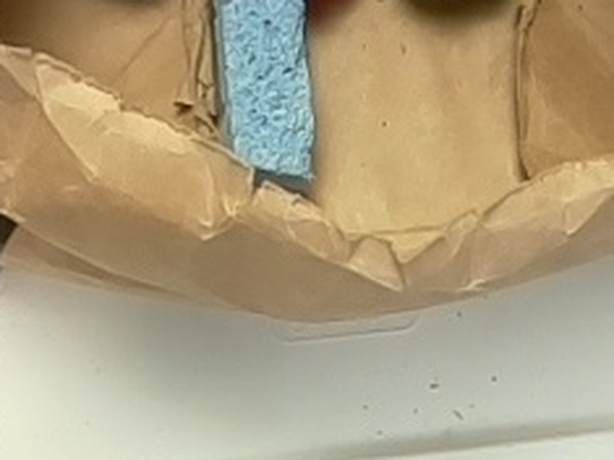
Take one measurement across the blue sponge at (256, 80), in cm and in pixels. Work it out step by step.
Physical size ~ 2.8 cm
Endpoints: (218, 83), (310, 76)
Size in the image = sqrt((310 - 218)**2 + (83 - 76)**2) = 92 px
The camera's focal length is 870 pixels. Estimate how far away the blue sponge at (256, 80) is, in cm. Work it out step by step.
Distance = focal length * physical size / size in the image = 870 * 2.8 / 92 = 26.5 cm
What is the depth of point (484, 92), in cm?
28.9
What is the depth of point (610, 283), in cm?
28.4
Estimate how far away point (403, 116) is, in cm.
29.0
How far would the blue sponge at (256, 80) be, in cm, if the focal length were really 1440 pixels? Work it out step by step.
Distance = focal length * physical size / size in the image = 1440 * 2.8 / 92 = 43.8 cm
